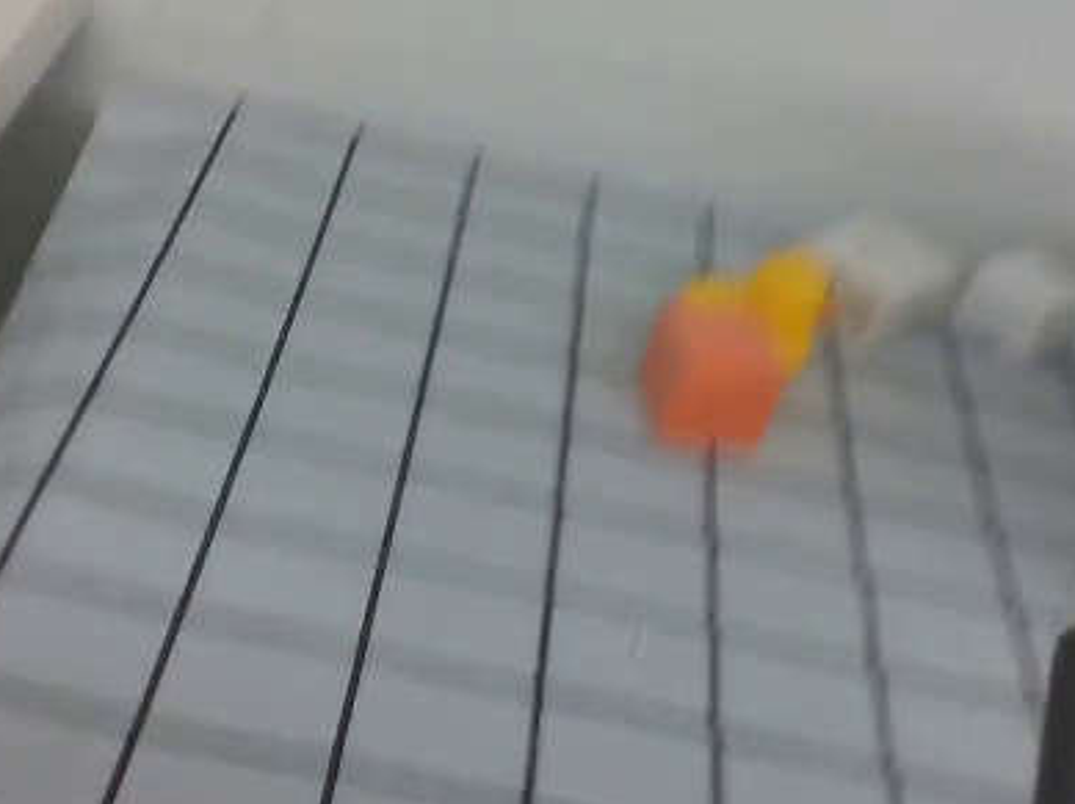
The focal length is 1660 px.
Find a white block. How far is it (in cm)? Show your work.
Location: (1023, 297)
Edges: (974, 270), (1071, 330)
Span in pixels = √((1071 - 974)² + (330 - 270)²) = 114 px
Real span ≈ 4.3 cm
Depth = focal length × real span / span in pixels = 1660 × 4.3 / 114 = 62.6 cm
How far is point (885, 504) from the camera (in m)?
0.554
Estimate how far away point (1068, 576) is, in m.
0.544
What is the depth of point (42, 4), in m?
0.638
